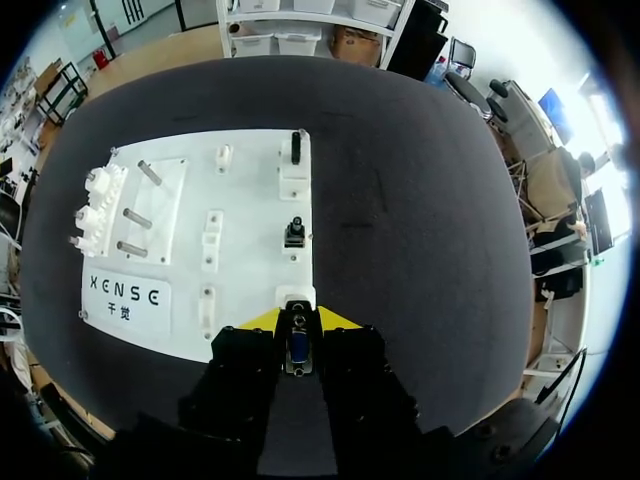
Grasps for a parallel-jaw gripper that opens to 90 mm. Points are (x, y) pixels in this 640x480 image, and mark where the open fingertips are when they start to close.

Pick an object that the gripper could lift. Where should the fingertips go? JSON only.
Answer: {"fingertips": [[210, 158], [238, 162]]}

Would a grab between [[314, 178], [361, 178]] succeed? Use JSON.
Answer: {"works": false, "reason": "misses"}

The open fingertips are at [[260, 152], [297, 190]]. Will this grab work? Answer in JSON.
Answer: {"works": false, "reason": "misses"}

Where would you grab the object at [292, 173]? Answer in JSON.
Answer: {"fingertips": [[268, 158], [321, 160]]}

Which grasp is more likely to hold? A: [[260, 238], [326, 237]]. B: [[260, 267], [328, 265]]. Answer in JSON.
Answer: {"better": "A", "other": "misses"}

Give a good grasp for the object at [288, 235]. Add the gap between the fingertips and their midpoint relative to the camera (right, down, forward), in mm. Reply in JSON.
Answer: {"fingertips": [[271, 240], [315, 239]], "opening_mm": 39, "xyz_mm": [-12, 5, 186]}

